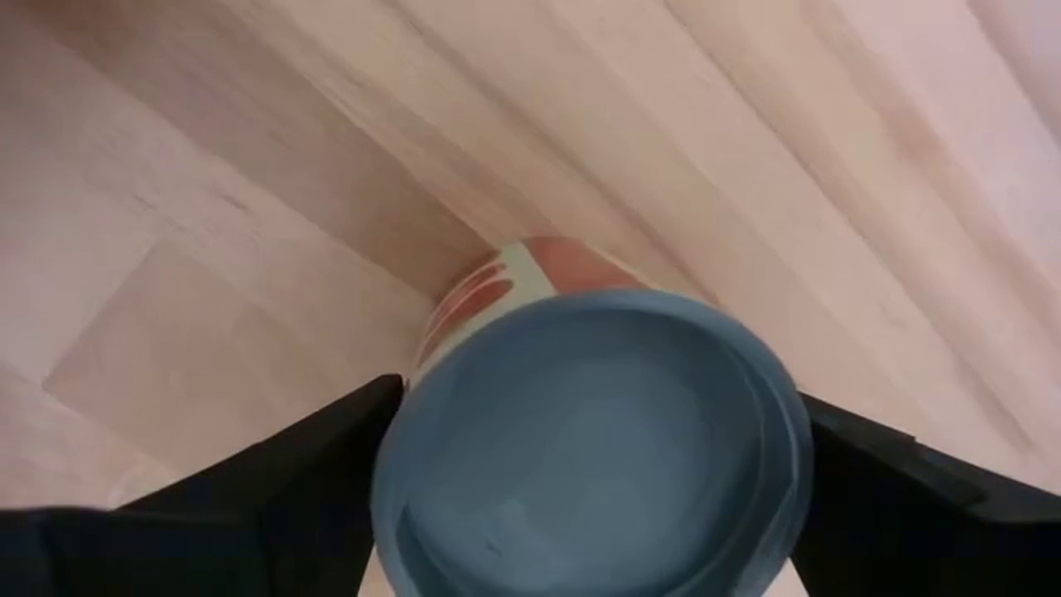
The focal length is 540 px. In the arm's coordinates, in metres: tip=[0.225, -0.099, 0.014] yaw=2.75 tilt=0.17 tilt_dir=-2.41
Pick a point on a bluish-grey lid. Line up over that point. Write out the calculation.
Bluish-grey lid: at (591, 448)
Going straight down, the gripper lands at: (578, 393)
Offset right in the image ~ -0.001 m
Offset up in the image ~ -0.002 m
Image right, in the arm's axes = (cos(yaw), sin(yaw)) = (cos(2.75), sin(2.75)) = (-0.924, 0.382)
Image up, in the arm's axes = (-sin(yaw), cos(yaw)) = (-0.382, -0.924)
Move = offset right * image right + offset up * image up = -0.001 * (-0.924, 0.382) + (-0.002) * (-0.382, -0.924) = (0.002, 0.001) m
Target = tip + move = (0.225, -0.099) + (0.002, 0.001) = (0.227, -0.098) m
Length of the move = sqrt(0.002**2 + 0.001**2) = 0.002 m
Lined up already (within 0.02 m)? 0.002 < 0.02, so yes
